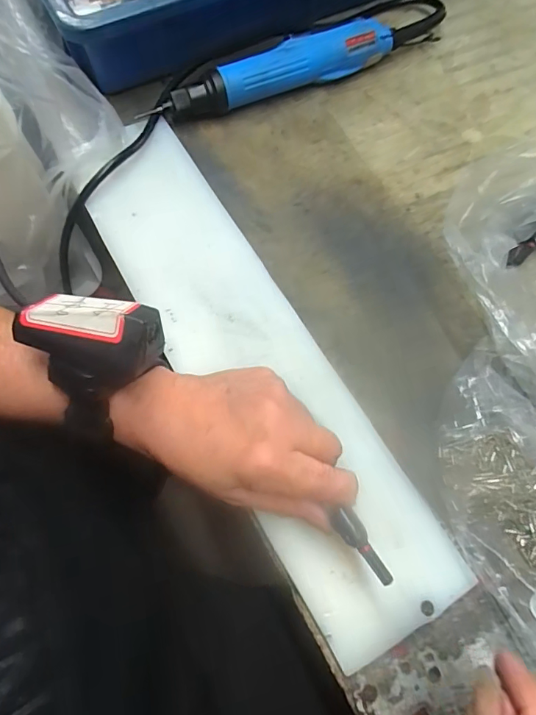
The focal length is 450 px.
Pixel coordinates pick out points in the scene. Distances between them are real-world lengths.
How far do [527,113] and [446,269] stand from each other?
0.187 m

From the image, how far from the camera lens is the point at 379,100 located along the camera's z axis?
0.397 meters

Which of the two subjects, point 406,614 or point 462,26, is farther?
point 462,26

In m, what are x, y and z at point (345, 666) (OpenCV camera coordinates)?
(0.041, 0.166, 0.268)

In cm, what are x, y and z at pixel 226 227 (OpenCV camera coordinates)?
(-3.2, -9.9, 32.8)

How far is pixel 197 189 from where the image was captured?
1.092ft

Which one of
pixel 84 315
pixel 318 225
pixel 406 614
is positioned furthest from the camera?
pixel 318 225

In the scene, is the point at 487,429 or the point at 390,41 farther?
the point at 390,41

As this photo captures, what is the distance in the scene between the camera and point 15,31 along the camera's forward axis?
348 millimetres

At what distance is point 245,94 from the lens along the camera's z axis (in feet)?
1.201

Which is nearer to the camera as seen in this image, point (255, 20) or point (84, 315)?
point (84, 315)

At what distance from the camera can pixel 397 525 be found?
292 millimetres

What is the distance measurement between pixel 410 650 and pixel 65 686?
0.185 metres

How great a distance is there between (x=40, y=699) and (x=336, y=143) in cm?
40.3

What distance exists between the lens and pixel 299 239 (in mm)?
347

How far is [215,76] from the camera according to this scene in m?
0.341

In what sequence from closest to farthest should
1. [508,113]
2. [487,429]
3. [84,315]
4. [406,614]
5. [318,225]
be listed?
1. [84,315]
2. [406,614]
3. [487,429]
4. [318,225]
5. [508,113]

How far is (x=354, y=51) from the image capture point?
37.2cm

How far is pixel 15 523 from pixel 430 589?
0.754ft

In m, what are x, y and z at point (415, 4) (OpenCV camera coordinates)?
(0.139, -0.341, 0.414)

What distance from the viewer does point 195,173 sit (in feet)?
1.100

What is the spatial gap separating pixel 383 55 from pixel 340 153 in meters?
0.110

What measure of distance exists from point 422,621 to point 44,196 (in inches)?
15.00
